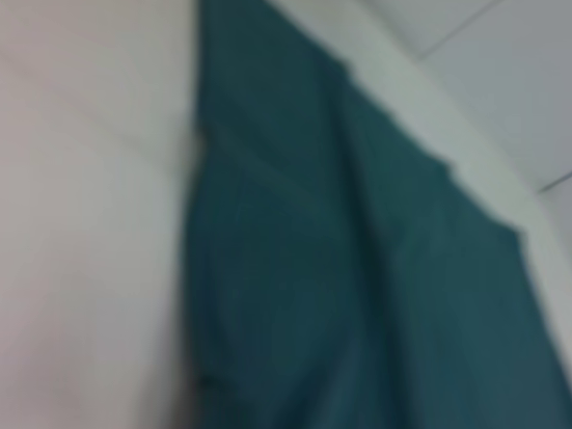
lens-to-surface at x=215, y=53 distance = 44.4 cm.
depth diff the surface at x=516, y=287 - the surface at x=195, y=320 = 43.8 cm.
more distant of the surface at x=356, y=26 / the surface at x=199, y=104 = The surface at x=356, y=26.
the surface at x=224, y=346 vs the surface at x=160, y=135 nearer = The surface at x=224, y=346.
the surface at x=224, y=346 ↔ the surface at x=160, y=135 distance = 12.6 cm.
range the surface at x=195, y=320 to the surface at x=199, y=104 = 16.0 cm.
